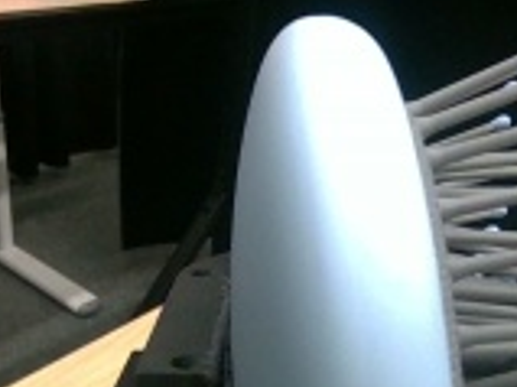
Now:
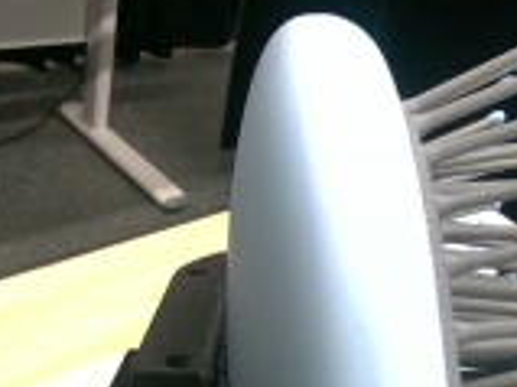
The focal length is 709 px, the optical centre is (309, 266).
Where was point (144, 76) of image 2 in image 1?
[45, 188]
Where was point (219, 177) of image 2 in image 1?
[128, 274]
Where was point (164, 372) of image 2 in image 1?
on the gripper
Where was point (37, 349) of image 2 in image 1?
out of view
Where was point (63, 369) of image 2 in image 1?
out of view
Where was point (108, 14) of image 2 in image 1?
out of view
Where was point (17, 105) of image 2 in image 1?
out of view
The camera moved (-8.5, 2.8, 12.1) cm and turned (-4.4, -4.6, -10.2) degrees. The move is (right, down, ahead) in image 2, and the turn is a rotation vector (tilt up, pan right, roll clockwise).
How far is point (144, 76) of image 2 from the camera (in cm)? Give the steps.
Match in image 1: (45, 188)
Lens distortion: small
With the camera's turn undone = (45, 188) rotated by (4.4, 4.6, 10.2) degrees = (127, 95)
Disparity in y = 95 − 76 = 19 px
Pixels from centre = 95 − 266 = -171 px
Depth = (focal length × move down − pixels from centre × move ahead) / disparity = (709 × 2.8 − (-171) × 12.1) / 19 = (1985.2 − (-2069.1)) / 19 = 4054.3 / 19 = 213.4 cm
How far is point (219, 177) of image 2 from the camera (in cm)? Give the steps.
Match in image 1: (128, 274)
Lens distortion: small
With the camera's turn undone = (128, 274) rotated by (4.4, 4.6, 10.2) degrees = (193, 193)
Disparity in x = 193 − 219 = -26 px
Pixels from centre = 193 − 309 = -116 px
Depth = (focal length × move right − pixels from centre × move ahead) / disparity = (709 × (-8.5) − (-116) × 12.1) / (-26) = (-6026.5 − (-1403.6)) / (-26) = -4622.9 / (-26) = 177.8 cm
